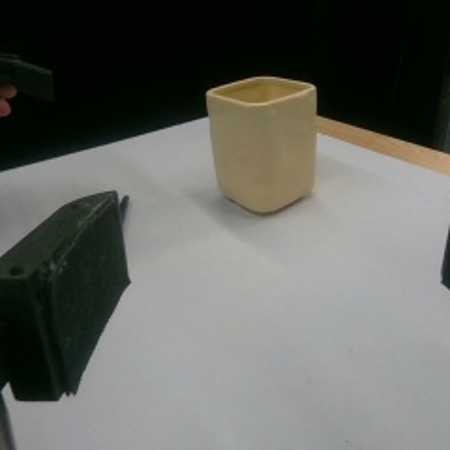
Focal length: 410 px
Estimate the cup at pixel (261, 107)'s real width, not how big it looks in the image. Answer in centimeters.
9.8
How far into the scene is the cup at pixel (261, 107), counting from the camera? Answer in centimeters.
33.7
